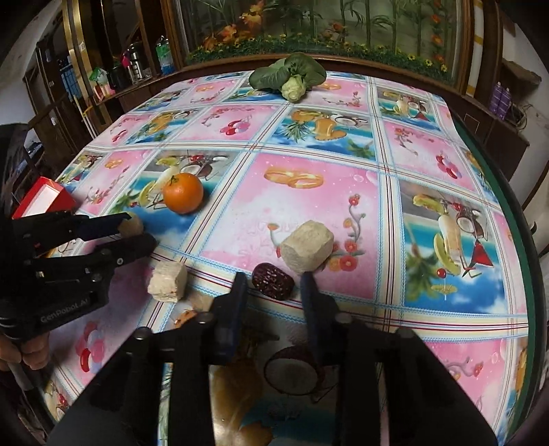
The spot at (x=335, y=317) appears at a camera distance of 78 millimetres.
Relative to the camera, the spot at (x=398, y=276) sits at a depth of 123 millimetres.
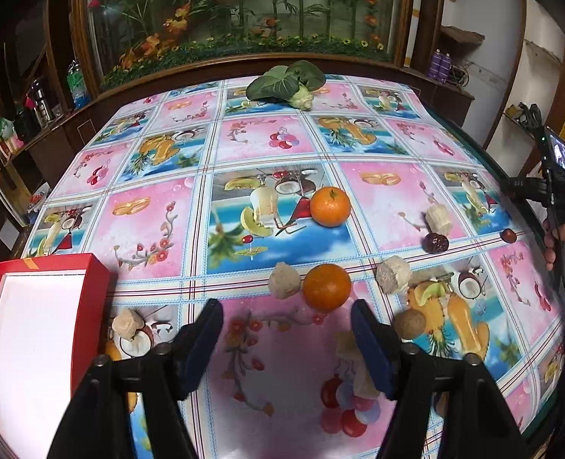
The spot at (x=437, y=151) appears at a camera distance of 310 millimetres.
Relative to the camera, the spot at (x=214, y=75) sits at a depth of 962 millimetres.
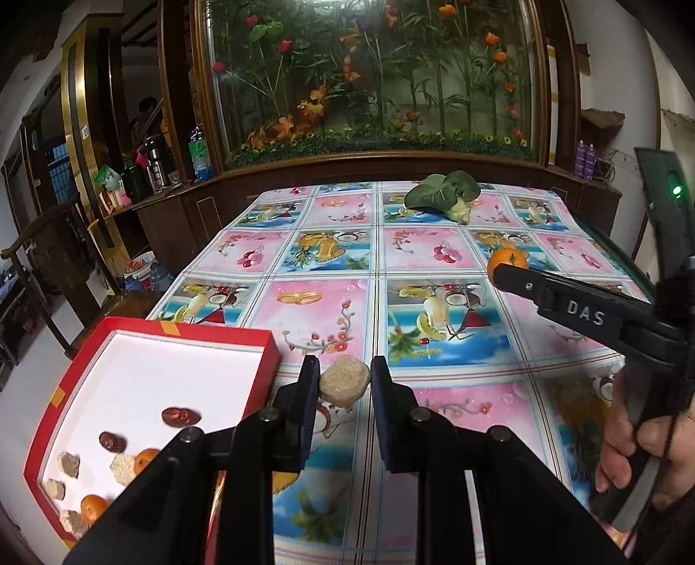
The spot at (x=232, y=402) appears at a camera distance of 190 millimetres.
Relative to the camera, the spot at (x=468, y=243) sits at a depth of 377 millimetres.
